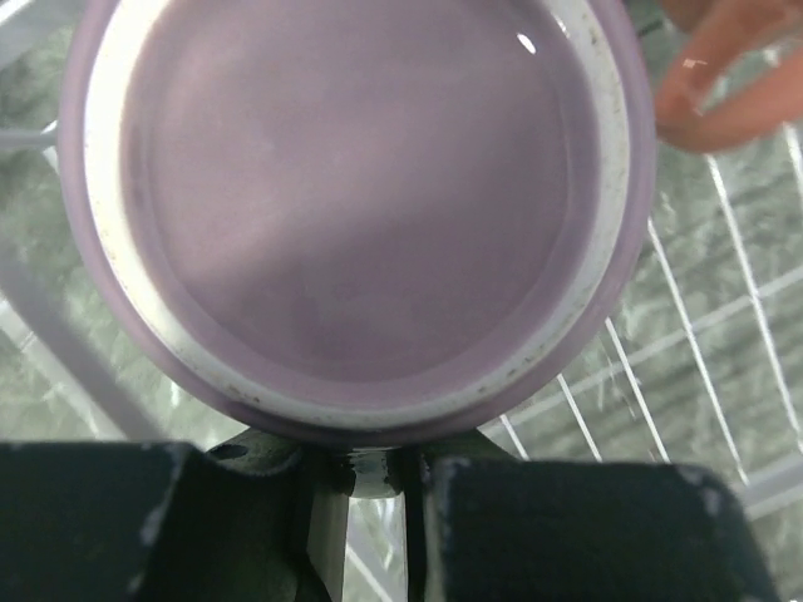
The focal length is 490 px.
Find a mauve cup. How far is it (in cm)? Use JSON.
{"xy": [358, 213], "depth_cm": 8.1}
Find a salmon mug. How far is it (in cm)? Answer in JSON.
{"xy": [725, 28], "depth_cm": 11.6}
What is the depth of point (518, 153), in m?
0.080
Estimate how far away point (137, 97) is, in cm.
7.7
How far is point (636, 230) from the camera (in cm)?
8.0
